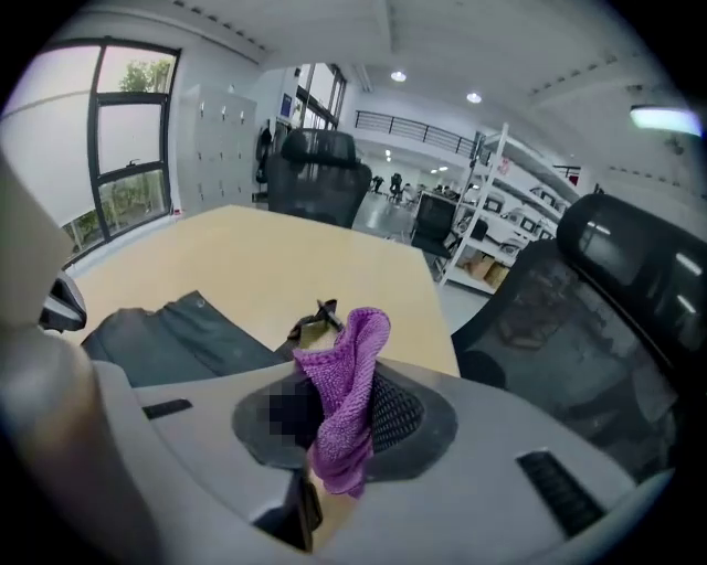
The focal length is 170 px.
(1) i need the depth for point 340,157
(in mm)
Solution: 654
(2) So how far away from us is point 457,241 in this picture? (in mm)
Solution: 1816
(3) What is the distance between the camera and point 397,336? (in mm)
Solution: 277
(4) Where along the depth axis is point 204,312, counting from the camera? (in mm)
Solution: 216
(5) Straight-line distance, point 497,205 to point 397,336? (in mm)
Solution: 2262
